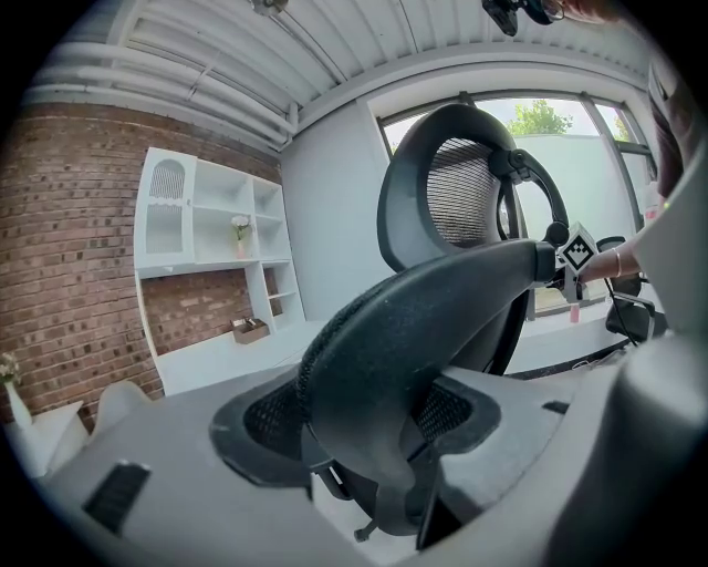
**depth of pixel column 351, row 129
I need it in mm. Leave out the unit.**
1238

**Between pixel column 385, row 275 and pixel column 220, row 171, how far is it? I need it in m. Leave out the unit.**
1.419

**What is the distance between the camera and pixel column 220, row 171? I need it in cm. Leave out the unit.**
81.1

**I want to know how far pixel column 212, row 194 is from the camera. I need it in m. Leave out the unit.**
0.912

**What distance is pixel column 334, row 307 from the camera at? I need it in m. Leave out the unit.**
1.571

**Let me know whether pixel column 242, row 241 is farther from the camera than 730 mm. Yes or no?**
yes

